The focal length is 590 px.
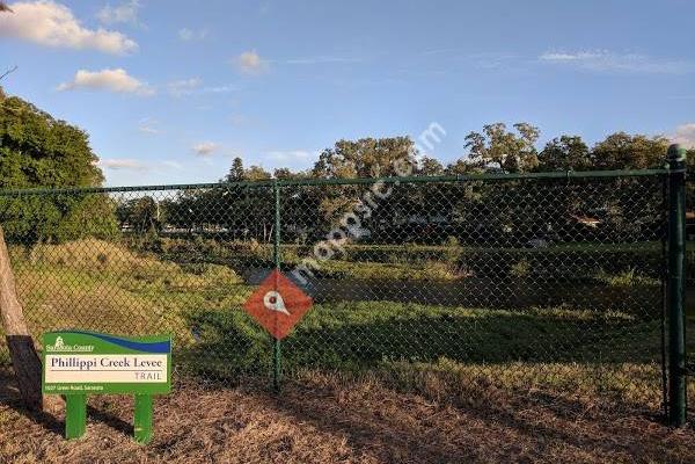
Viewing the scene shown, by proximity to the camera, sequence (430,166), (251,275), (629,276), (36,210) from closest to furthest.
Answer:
(36,210) → (629,276) → (251,275) → (430,166)

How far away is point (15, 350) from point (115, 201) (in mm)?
4713

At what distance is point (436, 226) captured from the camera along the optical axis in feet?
65.6

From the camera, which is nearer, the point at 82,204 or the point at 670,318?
the point at 670,318

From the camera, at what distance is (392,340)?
1273 centimetres

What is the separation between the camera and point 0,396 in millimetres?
4953

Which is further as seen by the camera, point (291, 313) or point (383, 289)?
point (383, 289)

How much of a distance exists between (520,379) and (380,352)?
6.42 metres

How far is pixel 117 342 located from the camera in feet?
13.6

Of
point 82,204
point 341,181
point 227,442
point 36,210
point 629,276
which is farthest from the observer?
point 629,276

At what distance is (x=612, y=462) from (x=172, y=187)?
3929 mm

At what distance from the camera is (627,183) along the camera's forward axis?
2467 cm

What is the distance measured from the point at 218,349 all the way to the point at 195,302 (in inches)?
271

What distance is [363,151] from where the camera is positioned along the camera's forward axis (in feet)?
144

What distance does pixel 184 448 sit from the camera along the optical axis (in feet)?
12.7

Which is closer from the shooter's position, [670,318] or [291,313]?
[670,318]

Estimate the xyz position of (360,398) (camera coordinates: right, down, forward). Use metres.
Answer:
(0.11, 1.33, 4.71)

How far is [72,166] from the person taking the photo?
22328 millimetres

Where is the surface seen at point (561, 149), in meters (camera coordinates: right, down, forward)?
(12.75, -4.94, 35.19)

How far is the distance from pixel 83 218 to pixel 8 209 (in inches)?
184

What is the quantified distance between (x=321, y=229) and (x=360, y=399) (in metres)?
19.7

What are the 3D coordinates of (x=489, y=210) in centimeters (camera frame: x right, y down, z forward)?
(549, -83, 2281)

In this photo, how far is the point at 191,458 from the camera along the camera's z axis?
371 cm
